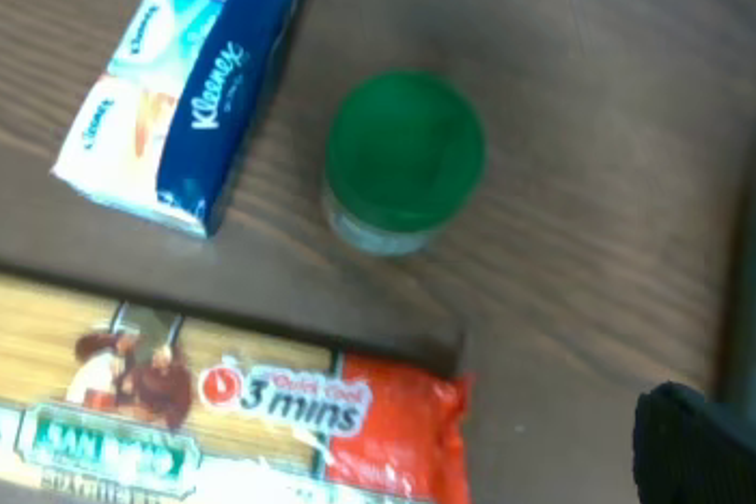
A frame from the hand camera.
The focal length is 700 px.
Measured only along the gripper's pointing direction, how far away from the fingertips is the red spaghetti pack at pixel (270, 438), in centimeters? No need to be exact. 15 cm
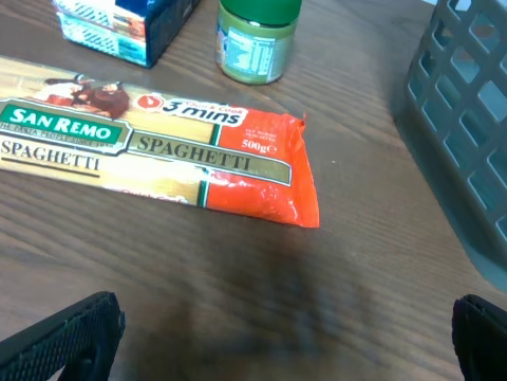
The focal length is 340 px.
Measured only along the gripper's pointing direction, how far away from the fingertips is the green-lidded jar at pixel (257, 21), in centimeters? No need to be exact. 22 cm
